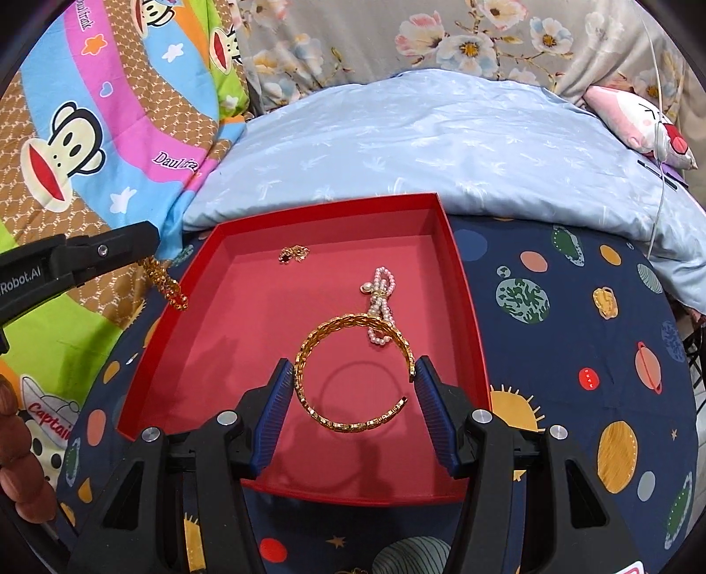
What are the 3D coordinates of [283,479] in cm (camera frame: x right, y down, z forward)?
(-4.5, 11.6, 14.3)

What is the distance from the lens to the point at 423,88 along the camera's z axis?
664 millimetres

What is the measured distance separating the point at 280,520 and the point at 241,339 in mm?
153

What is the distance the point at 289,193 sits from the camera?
31.2 cm

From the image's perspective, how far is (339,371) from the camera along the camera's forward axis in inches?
7.47

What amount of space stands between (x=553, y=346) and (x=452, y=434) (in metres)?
0.155

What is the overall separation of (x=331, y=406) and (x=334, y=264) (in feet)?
0.455

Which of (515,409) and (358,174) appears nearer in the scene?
(515,409)

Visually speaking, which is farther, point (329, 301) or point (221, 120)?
point (221, 120)

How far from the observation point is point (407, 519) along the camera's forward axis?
0.116 m

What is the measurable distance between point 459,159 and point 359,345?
275mm

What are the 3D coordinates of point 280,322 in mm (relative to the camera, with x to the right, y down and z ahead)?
(-63, 22, 229)

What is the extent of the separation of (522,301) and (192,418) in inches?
11.30

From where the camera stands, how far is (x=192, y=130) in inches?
17.72

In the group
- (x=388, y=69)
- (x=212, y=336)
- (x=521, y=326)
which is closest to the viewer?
(x=521, y=326)

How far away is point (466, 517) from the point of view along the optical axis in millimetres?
43

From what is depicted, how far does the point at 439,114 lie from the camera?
0.467 meters

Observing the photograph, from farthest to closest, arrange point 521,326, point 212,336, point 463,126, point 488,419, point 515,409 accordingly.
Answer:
1. point 463,126
2. point 212,336
3. point 521,326
4. point 515,409
5. point 488,419

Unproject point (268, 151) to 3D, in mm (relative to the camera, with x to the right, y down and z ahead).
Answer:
(-157, -267, 434)

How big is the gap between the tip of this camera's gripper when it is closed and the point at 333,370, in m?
0.066

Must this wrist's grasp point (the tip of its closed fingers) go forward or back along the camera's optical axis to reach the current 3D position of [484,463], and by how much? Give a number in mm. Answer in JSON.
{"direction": "back", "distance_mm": 74}

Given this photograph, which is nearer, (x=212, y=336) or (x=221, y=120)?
(x=212, y=336)

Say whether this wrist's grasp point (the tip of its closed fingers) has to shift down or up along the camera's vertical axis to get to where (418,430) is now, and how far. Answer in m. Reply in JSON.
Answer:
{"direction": "down", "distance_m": 0.045}

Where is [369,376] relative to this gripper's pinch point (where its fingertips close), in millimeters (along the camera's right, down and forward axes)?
(10, 18, 54)

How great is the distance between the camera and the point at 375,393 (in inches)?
6.88

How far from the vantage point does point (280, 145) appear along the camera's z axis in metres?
0.443

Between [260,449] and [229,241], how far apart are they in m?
0.273
